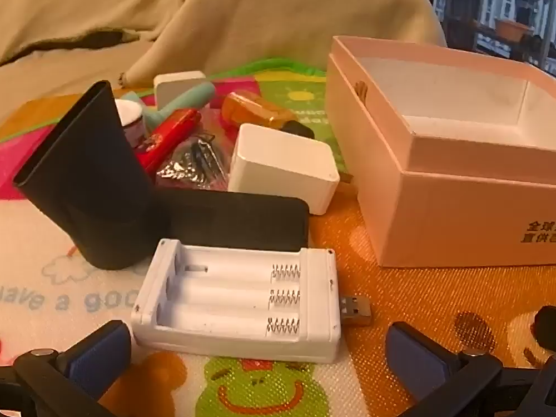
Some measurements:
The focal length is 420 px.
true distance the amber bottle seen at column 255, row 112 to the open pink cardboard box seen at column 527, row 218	18.4 centimetres.
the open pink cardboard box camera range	16.4 centimetres.
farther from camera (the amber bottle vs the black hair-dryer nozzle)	The amber bottle.
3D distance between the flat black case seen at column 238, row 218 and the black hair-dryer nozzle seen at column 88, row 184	7.3 centimetres.
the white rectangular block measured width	5.4 centimetres.
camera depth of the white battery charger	15.8 centimetres.
